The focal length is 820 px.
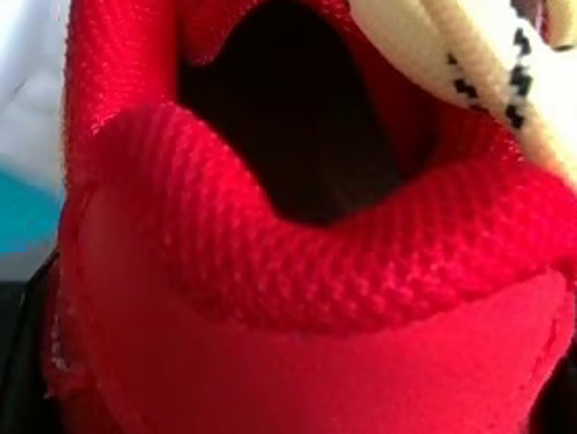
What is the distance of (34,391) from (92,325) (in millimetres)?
13

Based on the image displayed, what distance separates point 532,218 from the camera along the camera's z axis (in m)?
0.06

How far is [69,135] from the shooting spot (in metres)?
0.07

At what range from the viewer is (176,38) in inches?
3.11

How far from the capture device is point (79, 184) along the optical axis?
2.50 inches

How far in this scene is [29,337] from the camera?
0.234 feet

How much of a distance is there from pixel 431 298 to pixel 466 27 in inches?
0.76

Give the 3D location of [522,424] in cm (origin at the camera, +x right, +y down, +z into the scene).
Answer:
(1.9, 1.7, 6.9)

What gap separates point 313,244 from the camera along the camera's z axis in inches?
2.18

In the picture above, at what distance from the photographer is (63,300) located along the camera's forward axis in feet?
0.22

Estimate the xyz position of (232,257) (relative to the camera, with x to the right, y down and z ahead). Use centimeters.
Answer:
(-0.4, 0.3, 5.4)

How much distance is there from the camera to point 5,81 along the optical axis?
0.30m

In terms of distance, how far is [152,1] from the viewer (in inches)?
2.97

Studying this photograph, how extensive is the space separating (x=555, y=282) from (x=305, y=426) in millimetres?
20

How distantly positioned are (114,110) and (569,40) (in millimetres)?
37

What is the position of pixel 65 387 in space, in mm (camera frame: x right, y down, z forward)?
(-19, 14, 67)

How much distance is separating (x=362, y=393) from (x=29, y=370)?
0.03 meters
